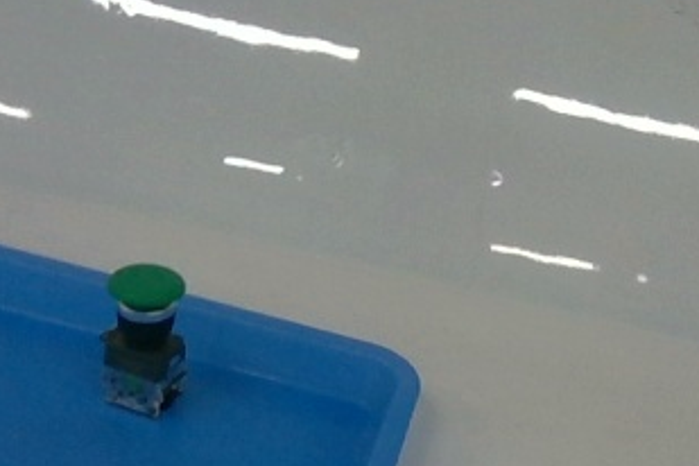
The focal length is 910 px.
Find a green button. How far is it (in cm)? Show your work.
Pixel: (148, 286)
Edges: (109, 288), (184, 288)
Apparent span = 184 - 109 = 75 px
True span ≈ 3.7 cm
Distance = focal length × true span / apparent span = 910 × 3.7 / 75 = 44.9 cm
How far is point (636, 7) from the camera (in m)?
0.679
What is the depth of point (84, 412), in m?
0.484
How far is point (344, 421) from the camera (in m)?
0.527
